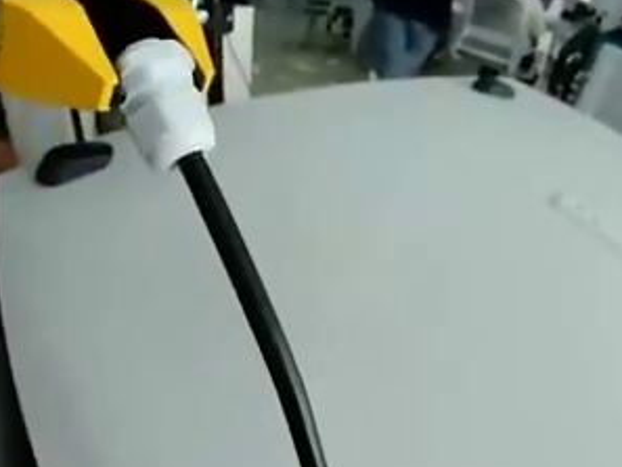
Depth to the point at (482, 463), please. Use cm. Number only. 22
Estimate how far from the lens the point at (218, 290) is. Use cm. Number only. 33
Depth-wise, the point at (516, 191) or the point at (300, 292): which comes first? point at (300, 292)
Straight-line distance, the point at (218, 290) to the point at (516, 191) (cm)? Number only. 38
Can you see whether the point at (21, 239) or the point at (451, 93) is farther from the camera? point at (451, 93)
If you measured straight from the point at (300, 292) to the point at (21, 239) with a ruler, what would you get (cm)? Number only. 28
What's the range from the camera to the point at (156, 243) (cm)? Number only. 37
